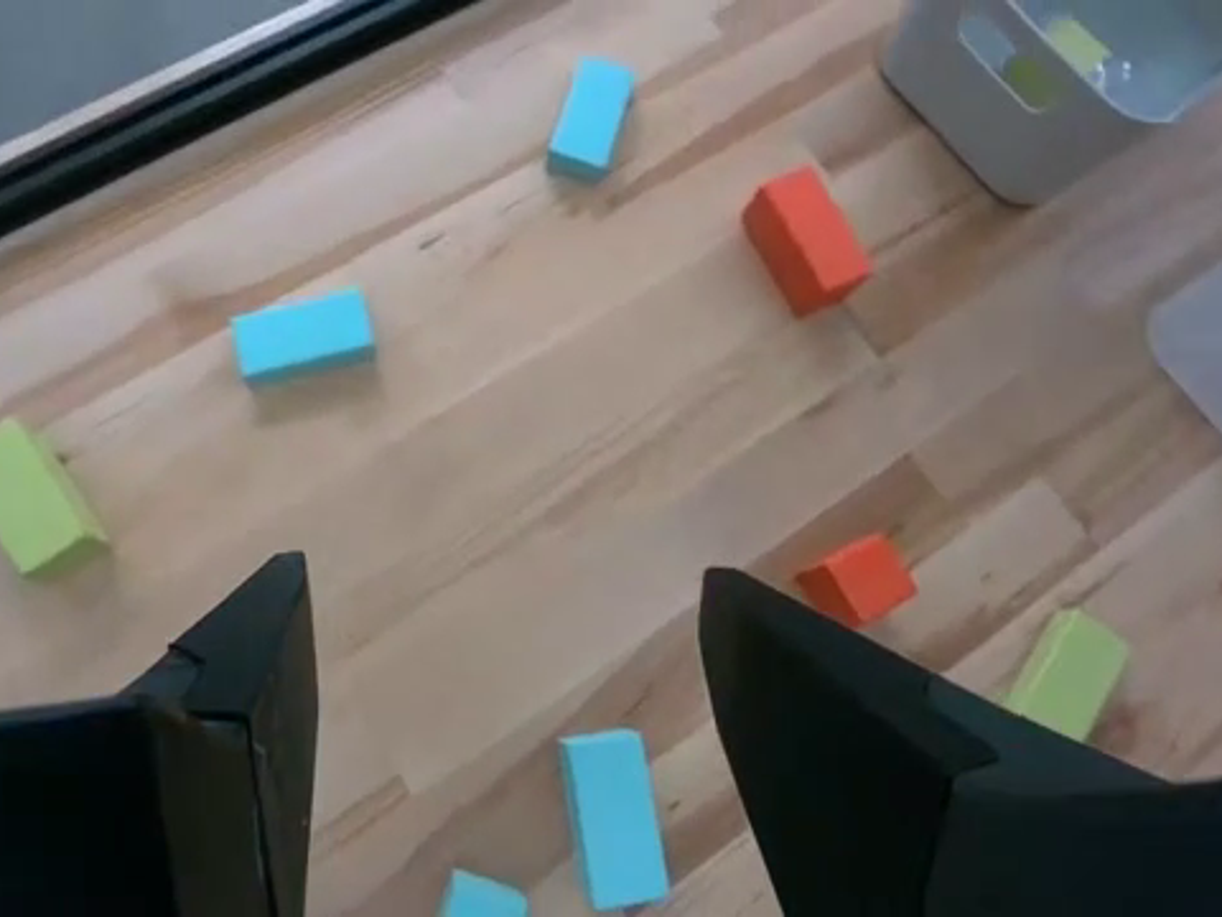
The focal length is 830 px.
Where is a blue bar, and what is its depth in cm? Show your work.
Position in the image: (612, 813)
Edge pixels: (572, 827), (657, 813)
Size in the image = sqrt((657 - 572)^2 + (827 - 813)^2) = 86 px
True size: about 3.4 cm
Distance = focal length * true size / size in the image = 830 * 3.4 / 86 = 32.8 cm
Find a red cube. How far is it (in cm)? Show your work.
Position in the image: (856, 574)
Edge pixels: (837, 552), (878, 619)
Size in the image = sqrt((878 - 837)^2 + (619 - 552)^2) = 79 px
True size: about 3.2 cm
Distance = focal length * true size / size in the image = 830 * 3.2 / 79 = 33.6 cm
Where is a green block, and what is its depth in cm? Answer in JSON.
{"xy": [1065, 673], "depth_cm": 35.7}
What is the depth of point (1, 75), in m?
1.394
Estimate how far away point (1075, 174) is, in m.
0.400
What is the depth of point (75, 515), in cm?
32.7
